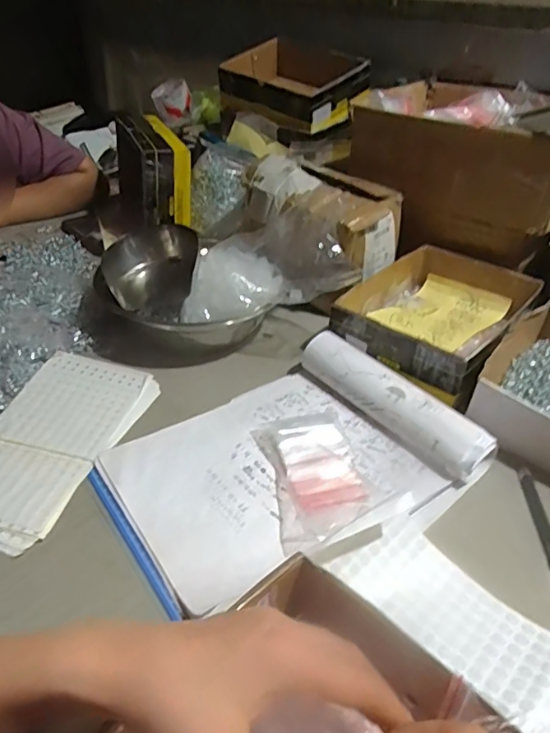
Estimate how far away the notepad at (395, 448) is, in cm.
49.5
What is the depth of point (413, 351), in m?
0.65
